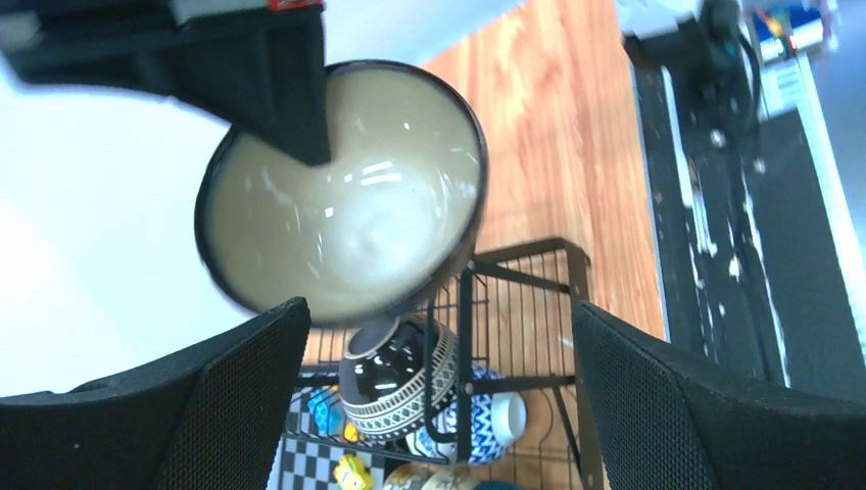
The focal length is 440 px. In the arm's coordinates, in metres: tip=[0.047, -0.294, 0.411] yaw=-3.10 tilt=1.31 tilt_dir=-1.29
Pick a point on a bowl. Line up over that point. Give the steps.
Bowl: at (347, 234)
Where the gripper would land: (712, 374)
Error right in the image ≈ -0.072 m
Error up in the image ≈ 0.046 m
Image right, in the arm's axes = (cos(yaw), sin(yaw)) = (cos(-3.10), sin(-3.10)) = (-0.999, -0.042)
Image up, in the arm's axes = (-sin(yaw), cos(yaw)) = (0.042, -0.999)
Move = error right × image right + error up × image up = -0.072 × (-0.999, -0.042) + 0.046 × (0.042, -0.999) = (0.074, -0.043) m
Goal = tip + move = (0.047, -0.294) + (0.074, -0.043) = (0.121, -0.337) m
Length of the move = √(0.074² + (-0.043)²) = 0.086 m
Lined up to begin with (within 0.02 m)? 0.086 ≥ 0.02, so no
